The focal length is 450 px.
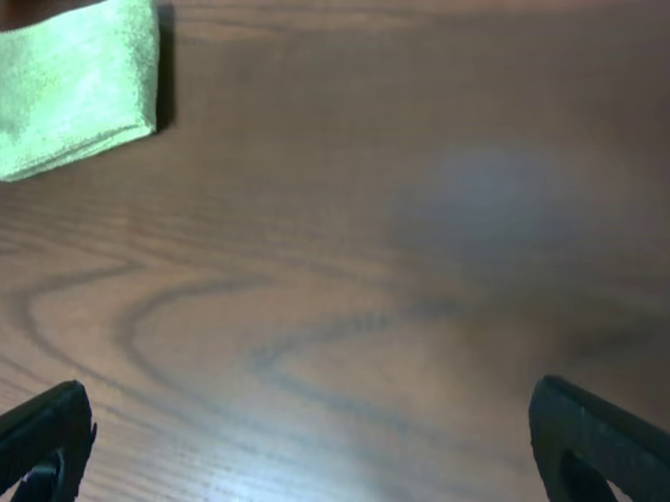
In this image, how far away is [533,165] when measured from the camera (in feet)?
0.795

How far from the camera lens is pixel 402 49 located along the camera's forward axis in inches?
11.27

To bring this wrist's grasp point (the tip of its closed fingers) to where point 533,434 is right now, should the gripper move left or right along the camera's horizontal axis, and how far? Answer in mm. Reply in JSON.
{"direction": "right", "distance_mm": 49}

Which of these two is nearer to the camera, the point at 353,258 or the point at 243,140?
the point at 353,258

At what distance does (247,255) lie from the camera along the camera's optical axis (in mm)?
268

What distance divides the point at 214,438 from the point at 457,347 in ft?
0.445

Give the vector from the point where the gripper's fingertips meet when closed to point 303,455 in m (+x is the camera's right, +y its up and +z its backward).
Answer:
(-0.009, -0.068, -0.131)

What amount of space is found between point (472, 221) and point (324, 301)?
3.49 inches

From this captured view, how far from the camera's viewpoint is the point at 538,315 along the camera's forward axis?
22.0 cm

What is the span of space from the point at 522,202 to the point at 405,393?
11.3 centimetres

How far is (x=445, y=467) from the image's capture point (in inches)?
8.22

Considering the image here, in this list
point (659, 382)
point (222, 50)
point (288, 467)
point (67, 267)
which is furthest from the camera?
point (222, 50)

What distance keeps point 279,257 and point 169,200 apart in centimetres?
9.4

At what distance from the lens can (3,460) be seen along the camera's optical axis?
6.6 cm

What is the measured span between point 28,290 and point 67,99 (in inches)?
5.44

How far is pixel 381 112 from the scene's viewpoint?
27.6 cm

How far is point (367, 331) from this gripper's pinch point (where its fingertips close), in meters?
0.144

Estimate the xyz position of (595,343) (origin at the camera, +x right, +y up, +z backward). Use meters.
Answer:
(0.116, -0.041, -0.210)

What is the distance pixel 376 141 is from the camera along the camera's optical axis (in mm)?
270

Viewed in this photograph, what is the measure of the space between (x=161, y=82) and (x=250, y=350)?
218mm

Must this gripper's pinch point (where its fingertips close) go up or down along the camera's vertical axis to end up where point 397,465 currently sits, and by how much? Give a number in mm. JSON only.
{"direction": "down", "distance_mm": 66}

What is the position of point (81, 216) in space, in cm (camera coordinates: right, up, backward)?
(-18.3, 2.5, -31.2)

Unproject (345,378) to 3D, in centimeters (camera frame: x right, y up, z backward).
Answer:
(0.5, -6.5, -23.2)

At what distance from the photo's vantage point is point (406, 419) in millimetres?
219

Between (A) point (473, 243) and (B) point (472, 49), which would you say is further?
(B) point (472, 49)

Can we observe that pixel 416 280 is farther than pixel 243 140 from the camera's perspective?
No

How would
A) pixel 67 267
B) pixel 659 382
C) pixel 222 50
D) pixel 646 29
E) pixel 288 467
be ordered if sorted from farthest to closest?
pixel 222 50 → pixel 67 267 → pixel 646 29 → pixel 288 467 → pixel 659 382
